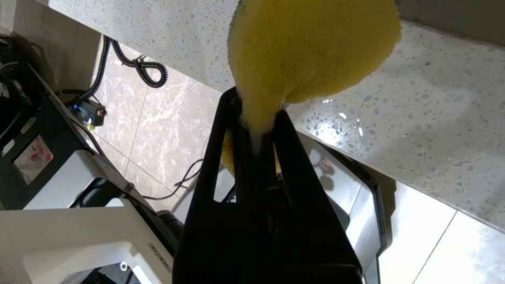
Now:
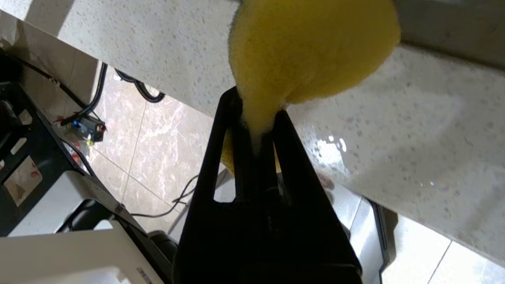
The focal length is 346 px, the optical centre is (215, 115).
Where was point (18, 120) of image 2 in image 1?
[27, 99]
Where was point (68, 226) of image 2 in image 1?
[79, 204]
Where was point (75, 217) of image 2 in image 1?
[86, 196]
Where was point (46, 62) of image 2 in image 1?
[46, 46]
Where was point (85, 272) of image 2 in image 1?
[102, 244]
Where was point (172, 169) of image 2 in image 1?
[173, 154]
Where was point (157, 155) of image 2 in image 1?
[157, 140]
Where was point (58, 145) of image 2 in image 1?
[68, 125]
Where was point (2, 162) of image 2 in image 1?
[13, 141]
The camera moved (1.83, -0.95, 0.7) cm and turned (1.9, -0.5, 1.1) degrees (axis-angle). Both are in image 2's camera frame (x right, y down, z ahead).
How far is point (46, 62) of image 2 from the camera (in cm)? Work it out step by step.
Same point in image 1: (46, 46)
Lens distortion: small
With the camera's turn undone = (46, 46) rotated by (-1.9, 0.5, -1.1) degrees = (50, 61)
Disparity in x = 50 − 46 = 4 px, too small to triangulate
Estimated depth ≈ 202.3 cm
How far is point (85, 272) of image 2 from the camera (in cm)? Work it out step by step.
Same point in image 1: (102, 244)
Lens distortion: small
With the camera's turn undone = (102, 244) rotated by (-1.9, 0.5, -1.1) degrees = (107, 259)
Disparity in x = 107 − 85 = 22 px
Pixels from centre = 107 − 215 = -108 px
Depth = (focal length × move right − pixels from centre × move ahead) / disparity = (346 × 1.83 − (-108) × 0.7) / 22 = (633.18 − (-75.6)) / 22 = 708.78 / 22 = 32.2 cm
